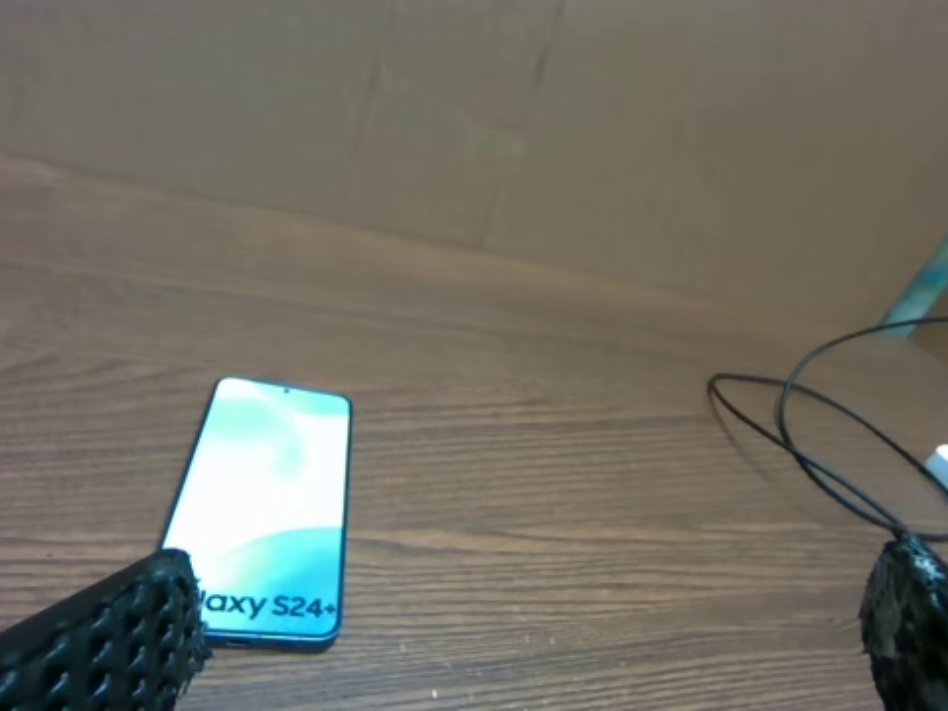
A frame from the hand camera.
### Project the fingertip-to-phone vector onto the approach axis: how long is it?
~16.5 cm

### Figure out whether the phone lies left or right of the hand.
Left

